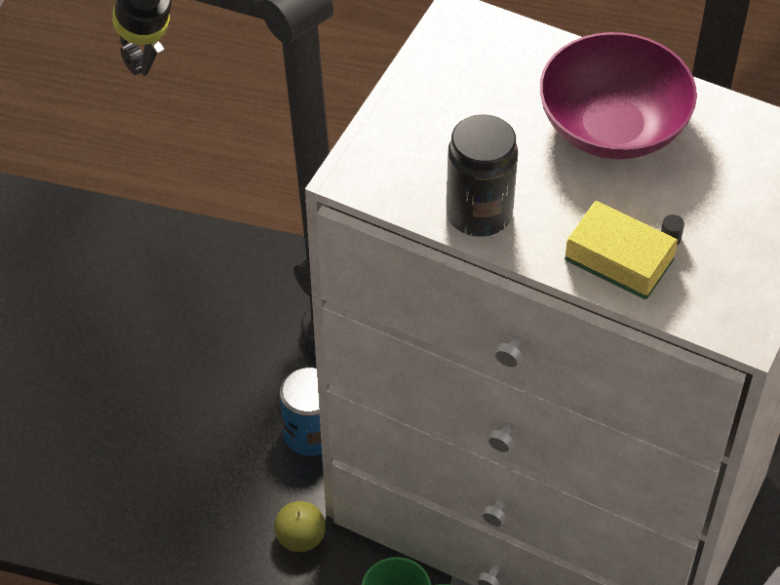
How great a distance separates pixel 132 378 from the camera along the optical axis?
2498 mm

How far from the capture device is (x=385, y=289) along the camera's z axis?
1.878m

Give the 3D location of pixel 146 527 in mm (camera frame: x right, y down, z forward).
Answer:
(-314, 304, 2363)

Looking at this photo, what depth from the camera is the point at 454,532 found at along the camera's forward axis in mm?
2214

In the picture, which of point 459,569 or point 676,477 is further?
point 459,569

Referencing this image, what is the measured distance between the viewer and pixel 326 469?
2.274 meters

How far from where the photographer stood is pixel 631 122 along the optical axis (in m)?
1.876

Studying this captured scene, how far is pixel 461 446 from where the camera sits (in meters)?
2.054

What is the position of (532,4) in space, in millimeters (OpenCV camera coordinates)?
(306, -618, 3926)

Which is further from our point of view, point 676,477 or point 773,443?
point 773,443

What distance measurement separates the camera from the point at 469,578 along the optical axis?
2289 millimetres

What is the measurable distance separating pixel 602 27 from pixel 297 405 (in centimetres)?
178.9

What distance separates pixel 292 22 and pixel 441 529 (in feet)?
2.112

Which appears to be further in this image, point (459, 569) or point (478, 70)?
point (459, 569)

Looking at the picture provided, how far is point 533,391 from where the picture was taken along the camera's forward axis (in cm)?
190.2

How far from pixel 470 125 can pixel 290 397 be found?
71.7cm

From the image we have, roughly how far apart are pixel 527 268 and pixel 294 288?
85.7cm
